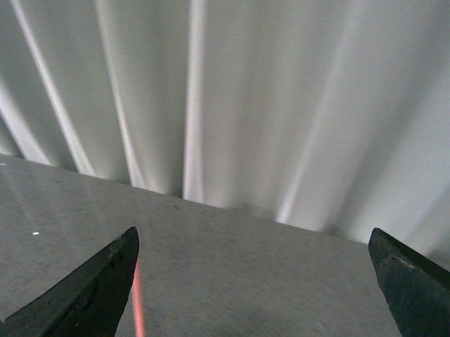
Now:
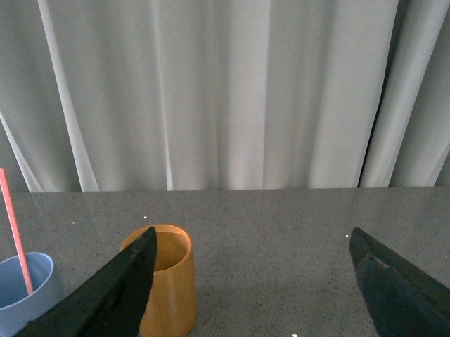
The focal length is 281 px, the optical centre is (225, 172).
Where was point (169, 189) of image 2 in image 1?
[280, 220]
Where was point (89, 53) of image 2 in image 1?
[236, 62]
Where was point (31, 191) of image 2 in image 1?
[134, 185]
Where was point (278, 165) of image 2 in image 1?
[432, 234]
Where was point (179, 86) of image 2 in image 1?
[342, 123]
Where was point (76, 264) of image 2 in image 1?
[179, 311]
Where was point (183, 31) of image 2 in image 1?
[379, 55]
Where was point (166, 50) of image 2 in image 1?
[344, 78]
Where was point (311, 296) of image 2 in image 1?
out of view
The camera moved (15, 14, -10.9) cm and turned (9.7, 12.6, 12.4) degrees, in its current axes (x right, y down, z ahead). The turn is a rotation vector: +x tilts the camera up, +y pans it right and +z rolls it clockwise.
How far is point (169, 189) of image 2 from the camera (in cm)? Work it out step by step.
Same point in image 1: (280, 220)
Lens distortion: small
Without the rotation = (280, 220) rotated by (-9.7, -12.6, -12.4) degrees = (233, 262)
Shift in y = 262 − 189 = 73 px
Pixels from centre = 262 − 172 = 90 px
Depth = (focal length × move down − pixels from centre × move ahead) ÷ shift = (281 × 14 − 90 × (-10.9)) ÷ 73 = (3934 − (-981)) ÷ 73 = 4915 ÷ 73 = 67.3 cm
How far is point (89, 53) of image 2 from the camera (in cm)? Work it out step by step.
Same point in image 1: (236, 62)
Lens distortion: small
Without the rotation = (236, 62) rotated by (-9.7, -12.6, -12.4) degrees = (157, 119)
Shift in x = 157 − 89 = 68 px
Pixels from centre = 157 − 225 = -68 px
Depth = (focal length × move right − pixels from centre × move ahead) ÷ shift = (281 × 15 − (-68) × (-10.9)) ÷ 68 = (4215 − 741.2) ÷ 68 = 3473.8 ÷ 68 = 51.1 cm
